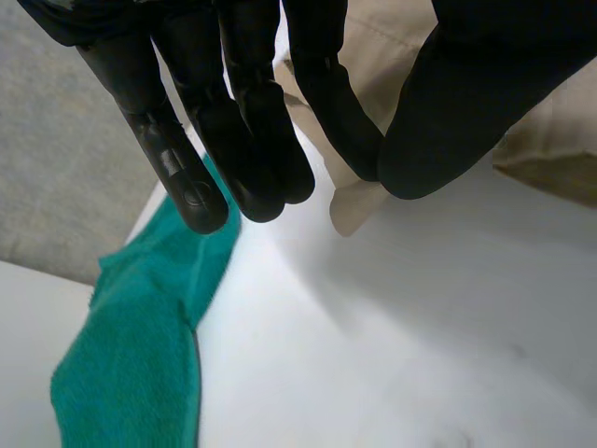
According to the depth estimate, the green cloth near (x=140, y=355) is 26.1 cm from the camera.
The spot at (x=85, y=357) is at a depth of 28.3 cm.
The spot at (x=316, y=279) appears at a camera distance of 20.1 cm.
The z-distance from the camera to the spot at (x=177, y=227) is 33.6 cm.
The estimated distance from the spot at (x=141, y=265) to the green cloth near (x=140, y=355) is 7.1 cm.
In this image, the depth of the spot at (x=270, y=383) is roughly 19.6 cm.
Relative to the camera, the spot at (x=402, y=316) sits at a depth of 15.1 cm.
